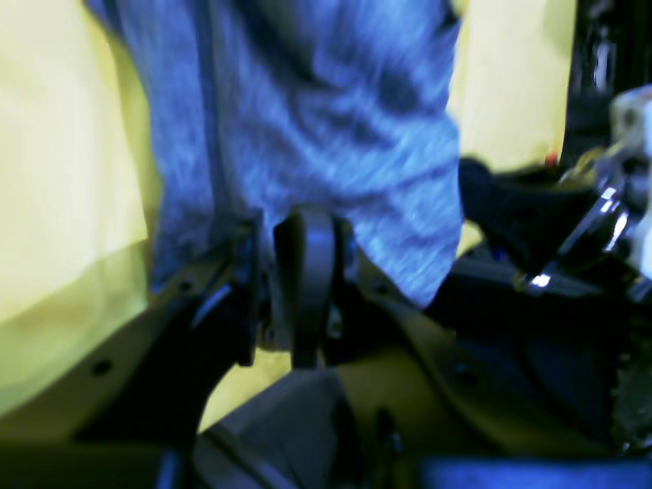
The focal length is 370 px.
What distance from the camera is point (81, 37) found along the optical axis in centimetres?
12.8

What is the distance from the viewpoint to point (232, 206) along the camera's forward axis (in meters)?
0.16

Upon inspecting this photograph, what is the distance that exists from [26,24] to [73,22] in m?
0.01

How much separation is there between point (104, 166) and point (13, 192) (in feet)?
0.11

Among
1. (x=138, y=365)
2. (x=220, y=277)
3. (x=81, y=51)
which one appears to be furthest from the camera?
(x=81, y=51)

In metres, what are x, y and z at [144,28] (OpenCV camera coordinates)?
(-0.065, -0.077, 0.127)

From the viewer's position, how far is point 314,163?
165 millimetres

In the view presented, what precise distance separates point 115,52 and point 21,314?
0.11 meters

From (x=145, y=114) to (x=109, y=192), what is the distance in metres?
0.04

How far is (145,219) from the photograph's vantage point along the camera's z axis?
0.16 meters

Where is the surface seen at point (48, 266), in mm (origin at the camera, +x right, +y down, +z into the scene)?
(-110, 9, 135)

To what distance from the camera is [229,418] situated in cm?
20.8

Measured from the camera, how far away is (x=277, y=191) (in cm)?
16.4

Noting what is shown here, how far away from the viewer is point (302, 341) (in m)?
0.10

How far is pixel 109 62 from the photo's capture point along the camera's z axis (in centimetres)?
13.5

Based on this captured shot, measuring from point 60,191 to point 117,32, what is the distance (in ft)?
0.21

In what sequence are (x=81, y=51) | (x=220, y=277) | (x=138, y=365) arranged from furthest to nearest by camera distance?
(x=81, y=51) > (x=220, y=277) > (x=138, y=365)

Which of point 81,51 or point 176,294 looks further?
point 81,51

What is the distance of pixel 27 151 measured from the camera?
0.12m

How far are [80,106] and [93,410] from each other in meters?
0.13

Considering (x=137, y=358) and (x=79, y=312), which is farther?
(x=79, y=312)

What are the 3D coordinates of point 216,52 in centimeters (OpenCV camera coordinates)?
(-4.2, -7.4, 14.0)

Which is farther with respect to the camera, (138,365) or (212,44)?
(212,44)
